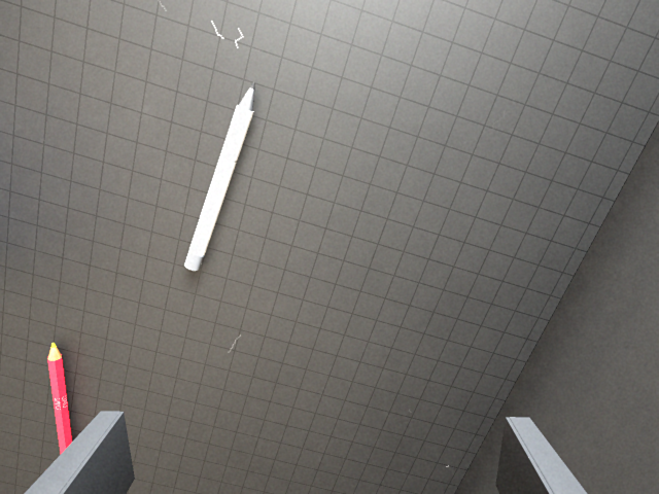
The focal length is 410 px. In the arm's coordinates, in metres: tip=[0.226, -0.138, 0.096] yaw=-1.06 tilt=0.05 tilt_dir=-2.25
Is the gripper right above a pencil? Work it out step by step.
Pencil: at (60, 397)
Going straight down, the gripper lands at: (322, 252)
Offset right in the picture ≈ -0.166 m
Offset up in the picture ≈ -0.096 m
Picture right, in the arm's axes = (cos(yaw), sin(yaw)) = (cos(-1.06), sin(-1.06)) = (0.489, -0.872)
Picture up, in the arm's axes = (-sin(yaw), cos(yaw)) = (0.872, 0.489)
Move = offset right × picture right + offset up × picture up = -0.166 × (0.489, -0.872) + (-0.096) × (0.872, 0.489) = (-0.165, 0.098) m
Goal = tip + move = (0.226, -0.138) + (-0.165, 0.098) = (0.061, -0.040) m
Distance to move = √((-0.165)² + 0.098²) = 0.192 m
Lined up (within 0.02 m)? 0.192 ≥ 0.02, so no
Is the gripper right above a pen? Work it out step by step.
Pen: at (220, 180)
Going straight down, the gripper lands at: (322, 252)
Offset right in the picture ≈ -0.052 m
Offset up in the picture ≈ 0.042 m
Picture right, in the arm's axes = (cos(yaw), sin(yaw)) = (cos(-1.06), sin(-1.06)) = (0.489, -0.872)
Picture up, in the arm's axes = (-sin(yaw), cos(yaw)) = (0.872, 0.489)
Move = offset right × picture right + offset up × picture up = -0.052 × (0.489, -0.872) + 0.042 × (0.872, 0.489) = (0.011, 0.066) m
Goal = tip + move = (0.226, -0.138) + (0.011, 0.066) = (0.237, -0.072) m
Distance to move = √(0.011² + 0.066²) = 0.067 m
Lined up (within 0.02 m)? 0.067 ≥ 0.02, so no
